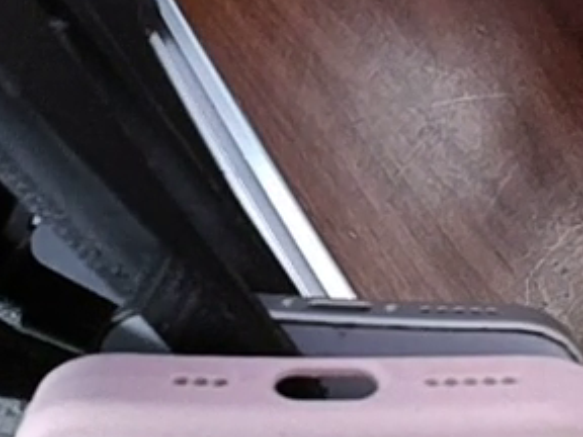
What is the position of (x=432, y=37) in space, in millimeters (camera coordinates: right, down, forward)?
(48, -62, 226)

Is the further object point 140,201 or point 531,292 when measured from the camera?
point 531,292

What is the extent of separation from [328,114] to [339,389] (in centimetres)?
19.4

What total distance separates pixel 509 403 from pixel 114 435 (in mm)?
41

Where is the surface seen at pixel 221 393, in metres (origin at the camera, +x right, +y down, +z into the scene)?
(-0.007, 0.019, 0.071)

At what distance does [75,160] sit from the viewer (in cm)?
7.0

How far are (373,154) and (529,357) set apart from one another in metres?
0.177

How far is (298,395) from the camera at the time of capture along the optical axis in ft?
0.245

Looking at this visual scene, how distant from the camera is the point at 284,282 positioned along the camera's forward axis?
99mm

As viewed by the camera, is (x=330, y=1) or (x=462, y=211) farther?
(x=330, y=1)

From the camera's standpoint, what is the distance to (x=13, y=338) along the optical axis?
93 mm

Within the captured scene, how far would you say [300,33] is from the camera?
0.262 metres

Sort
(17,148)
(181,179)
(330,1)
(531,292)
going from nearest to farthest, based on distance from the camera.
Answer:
(17,148), (181,179), (531,292), (330,1)

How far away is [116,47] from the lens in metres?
0.093

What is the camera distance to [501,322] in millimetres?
84

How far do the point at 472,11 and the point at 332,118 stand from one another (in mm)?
69

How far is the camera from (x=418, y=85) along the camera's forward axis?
23.2 centimetres

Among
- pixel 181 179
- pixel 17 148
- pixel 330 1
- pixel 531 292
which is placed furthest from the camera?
pixel 330 1

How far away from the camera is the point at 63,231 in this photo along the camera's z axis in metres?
0.074

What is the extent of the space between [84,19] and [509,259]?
16.6cm

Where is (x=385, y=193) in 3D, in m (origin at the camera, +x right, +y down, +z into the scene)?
(0.034, -0.009, 0.246)

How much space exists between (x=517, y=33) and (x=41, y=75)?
175 millimetres

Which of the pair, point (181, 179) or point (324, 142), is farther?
point (324, 142)
